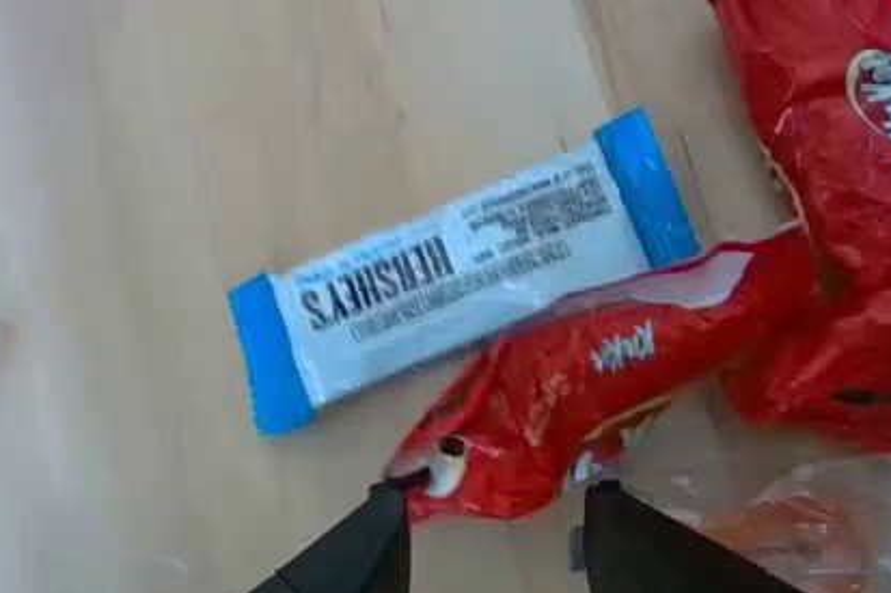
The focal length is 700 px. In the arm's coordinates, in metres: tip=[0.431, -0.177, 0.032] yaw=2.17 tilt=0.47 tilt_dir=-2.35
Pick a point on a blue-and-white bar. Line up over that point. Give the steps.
Blue-and-white bar: pixel (451, 270)
Where the gripper would land: (501, 509)
Offset right in the picture ≈ -0.009 m
Offset up in the picture ≈ 0.046 m
Picture right, in the arm's axes = (cos(yaw), sin(yaw)) = (cos(2.17), sin(2.17)) = (-0.564, 0.826)
Picture up, in the arm's axes = (-sin(yaw), cos(yaw)) = (-0.826, -0.564)
Move = offset right · picture right + offset up · picture up = -0.009 · (-0.564, 0.826) + 0.046 · (-0.826, -0.564) = (-0.033, -0.033) m
Target = tip + move = (0.431, -0.177) + (-0.033, -0.033) = (0.398, -0.210) m
Distance to move = √((-0.033)² + (-0.033)²) = 0.047 m
Lined up before the move (within 0.02 m)? 0.047 ≥ 0.02, so no
